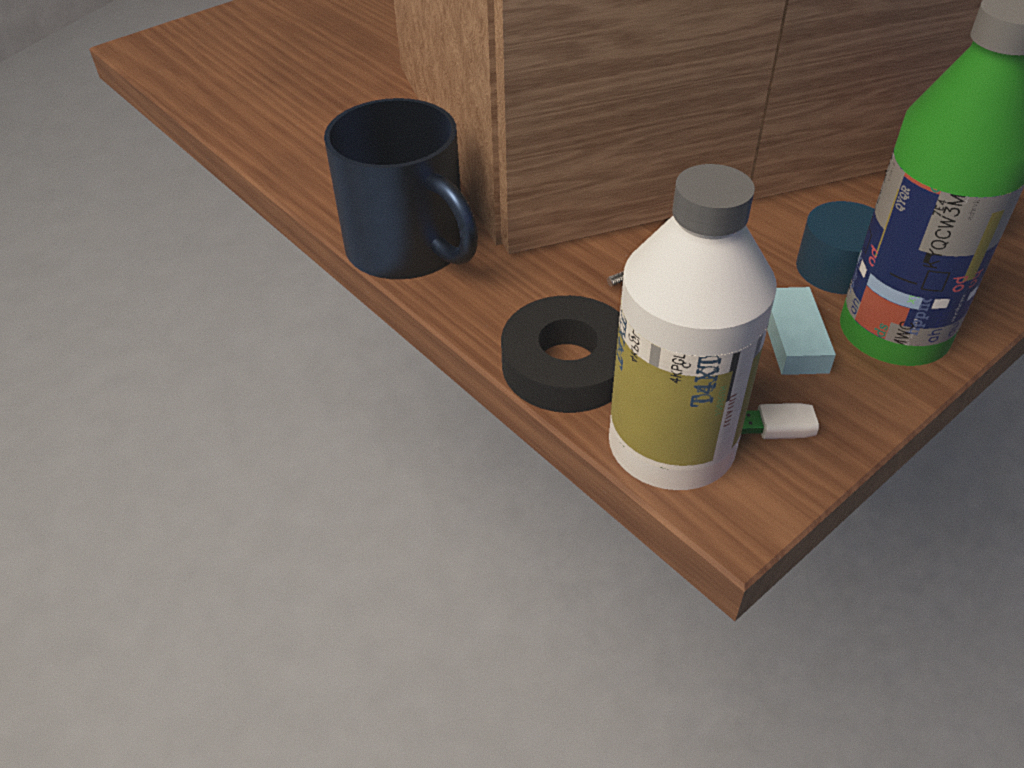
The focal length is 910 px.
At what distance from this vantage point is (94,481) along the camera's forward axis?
154.3 centimetres

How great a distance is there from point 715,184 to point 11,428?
161.3cm

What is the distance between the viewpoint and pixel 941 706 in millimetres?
1247

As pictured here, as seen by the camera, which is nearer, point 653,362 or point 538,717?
point 653,362

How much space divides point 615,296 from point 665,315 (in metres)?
0.17

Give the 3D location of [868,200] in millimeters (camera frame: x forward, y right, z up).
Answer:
(601, 235, 121)

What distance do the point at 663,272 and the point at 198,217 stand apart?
6.222 feet

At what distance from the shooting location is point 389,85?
0.72 meters

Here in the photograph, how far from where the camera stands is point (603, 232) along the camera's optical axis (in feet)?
1.89

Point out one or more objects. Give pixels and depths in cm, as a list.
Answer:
- mug [403,197]: 51.1 cm
- block [799,333]: 49.3 cm

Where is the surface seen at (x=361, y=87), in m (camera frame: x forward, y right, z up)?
(0.718, -0.119, 0.233)

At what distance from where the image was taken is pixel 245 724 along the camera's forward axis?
1.25 meters

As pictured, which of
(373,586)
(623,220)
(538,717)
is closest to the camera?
(623,220)

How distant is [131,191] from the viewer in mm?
2143

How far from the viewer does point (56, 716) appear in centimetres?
125.8

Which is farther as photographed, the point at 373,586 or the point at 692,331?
the point at 373,586

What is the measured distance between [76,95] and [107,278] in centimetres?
84.6

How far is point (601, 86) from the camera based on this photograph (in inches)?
19.79
